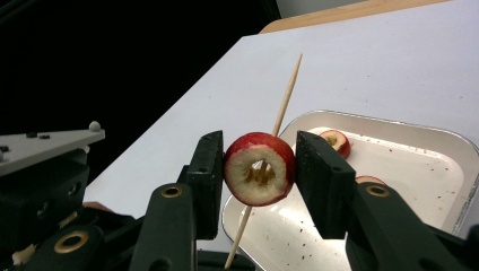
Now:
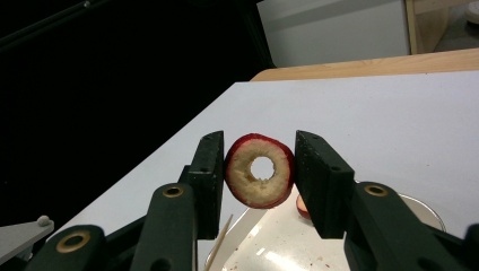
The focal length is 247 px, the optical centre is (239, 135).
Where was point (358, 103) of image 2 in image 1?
[379, 42]
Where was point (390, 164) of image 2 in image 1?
[417, 101]
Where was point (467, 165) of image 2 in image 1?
out of view
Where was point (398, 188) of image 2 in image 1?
[426, 124]
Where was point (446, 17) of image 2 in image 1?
out of view
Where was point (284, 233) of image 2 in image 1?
hidden
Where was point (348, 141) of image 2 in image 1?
[369, 82]
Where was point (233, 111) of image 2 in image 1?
[242, 65]
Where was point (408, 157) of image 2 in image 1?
[438, 92]
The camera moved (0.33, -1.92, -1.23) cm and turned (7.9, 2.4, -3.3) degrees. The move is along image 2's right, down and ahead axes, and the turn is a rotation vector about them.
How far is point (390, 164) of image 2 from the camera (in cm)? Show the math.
In image 1: (417, 101)
Lens distortion: small
Without the rotation = (417, 101) rotated by (-7.9, -2.4, 3.3) degrees = (401, 145)
Shift in y = 145 - 164 = -19 px
Pixels from centre = 145 - 135 = 10 px
Depth = (focal length * move down - pixels from centre * move ahead) / shift = (247 * (-1.92) - 10 * (-1.23)) / (-19) = (-474.24 - (-12.3)) / (-19) = -461.94 / (-19) = 24.3 cm
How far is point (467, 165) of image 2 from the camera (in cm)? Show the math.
In image 1: out of view, so can't triangulate
Estimated depth ≈ 20.5 cm
